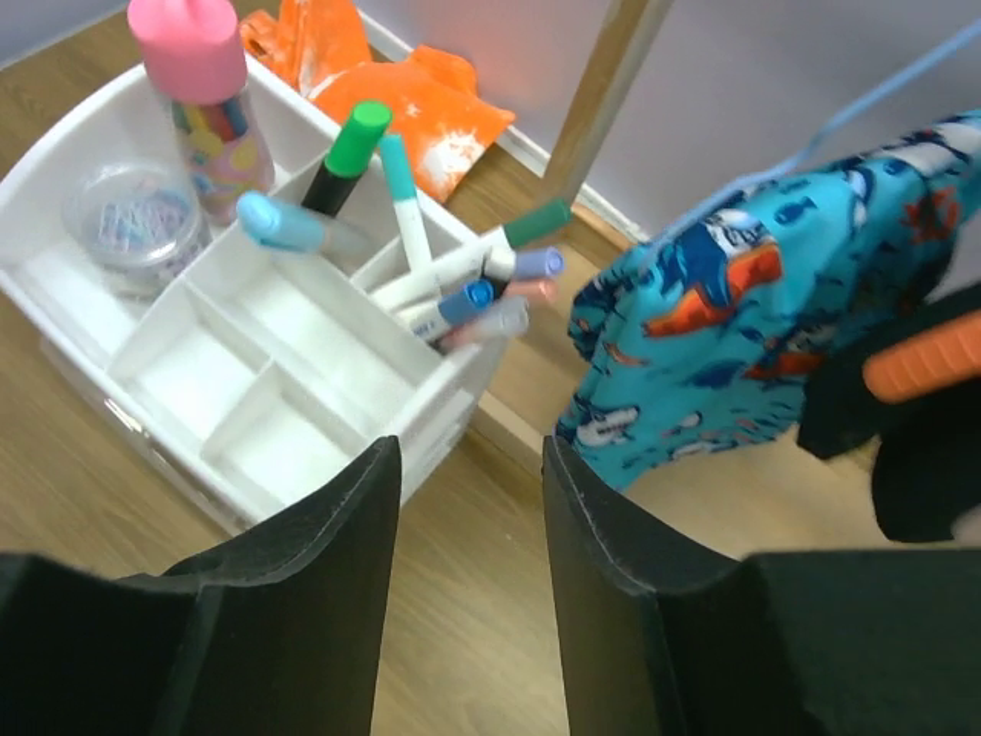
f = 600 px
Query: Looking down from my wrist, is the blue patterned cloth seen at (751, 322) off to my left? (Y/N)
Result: N
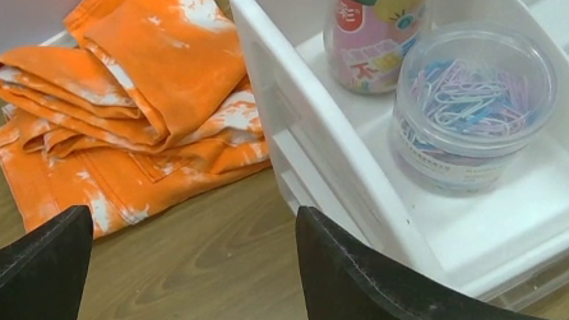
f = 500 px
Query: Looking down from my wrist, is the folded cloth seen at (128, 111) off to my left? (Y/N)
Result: Y
